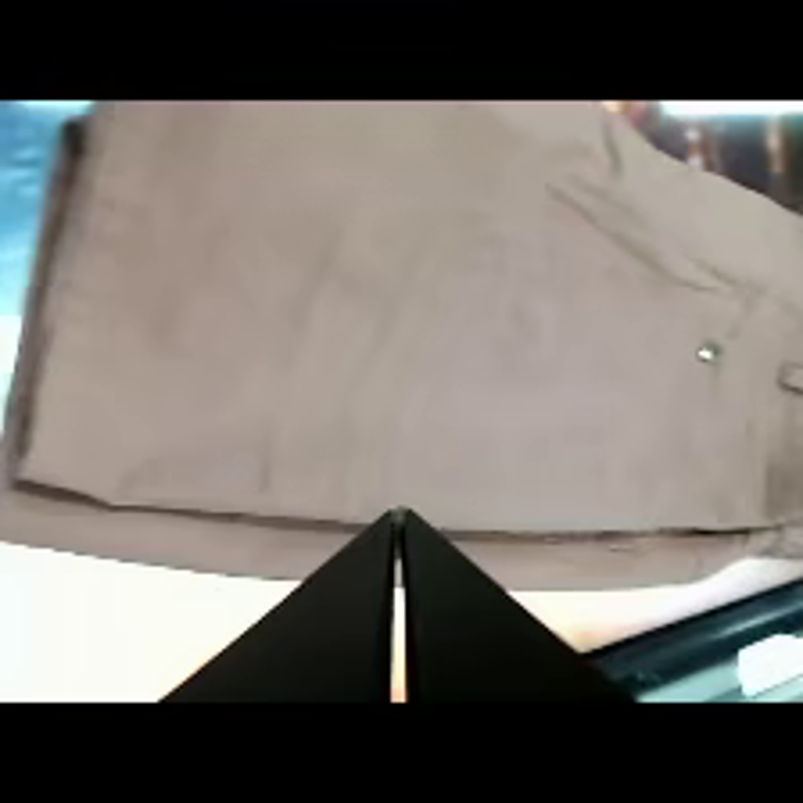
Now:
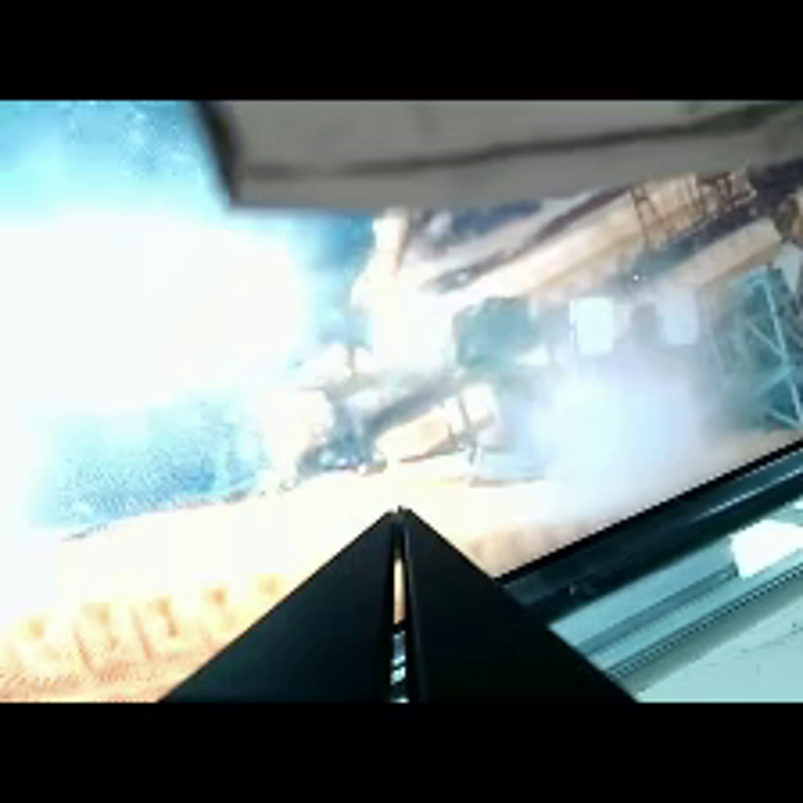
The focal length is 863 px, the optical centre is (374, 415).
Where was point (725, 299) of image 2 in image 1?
out of view
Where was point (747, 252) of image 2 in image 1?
out of view
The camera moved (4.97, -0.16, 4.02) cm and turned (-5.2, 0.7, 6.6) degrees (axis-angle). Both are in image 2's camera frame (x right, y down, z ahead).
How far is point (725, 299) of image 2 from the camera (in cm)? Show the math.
In image 1: out of view, so can't triangulate
Depth by eye ≈ 38.7 cm
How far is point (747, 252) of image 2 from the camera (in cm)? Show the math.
In image 1: out of view, so can't triangulate
Depth by eye ≈ 39.2 cm
